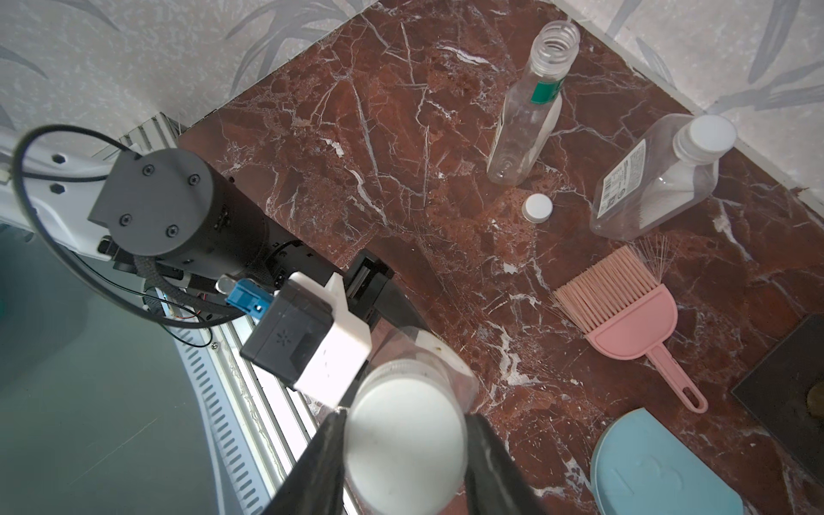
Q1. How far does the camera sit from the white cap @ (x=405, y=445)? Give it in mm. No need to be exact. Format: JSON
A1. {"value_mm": 90}

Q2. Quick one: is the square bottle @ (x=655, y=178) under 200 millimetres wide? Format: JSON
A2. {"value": true}

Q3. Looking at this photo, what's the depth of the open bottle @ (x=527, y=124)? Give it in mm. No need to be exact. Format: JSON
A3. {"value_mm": 332}

